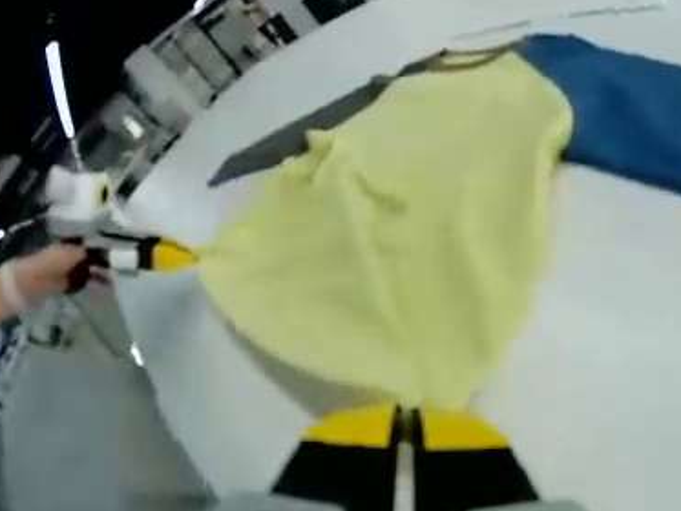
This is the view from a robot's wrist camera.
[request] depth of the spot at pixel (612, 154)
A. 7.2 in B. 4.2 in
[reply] A
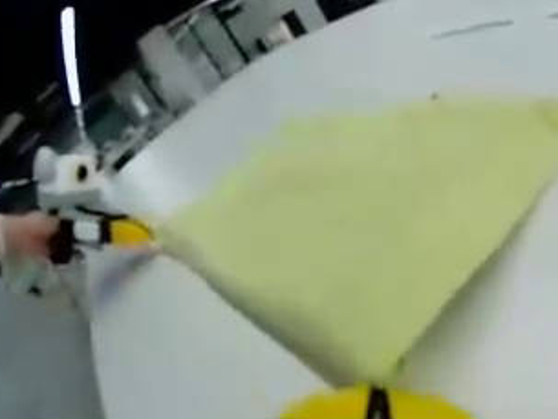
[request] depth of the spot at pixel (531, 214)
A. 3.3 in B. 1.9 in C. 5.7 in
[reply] C
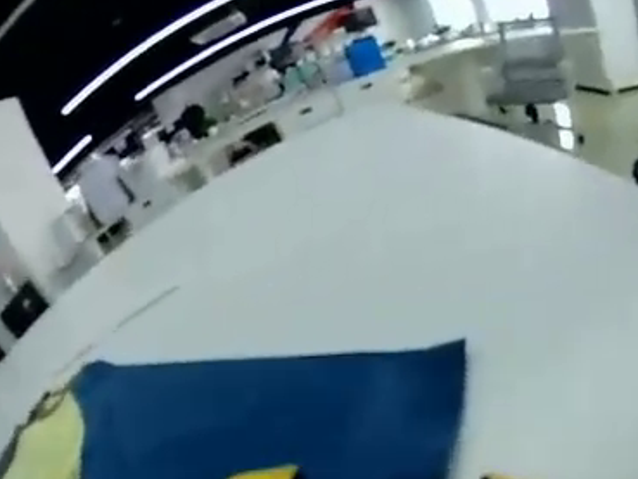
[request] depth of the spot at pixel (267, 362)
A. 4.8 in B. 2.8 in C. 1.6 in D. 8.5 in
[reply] D
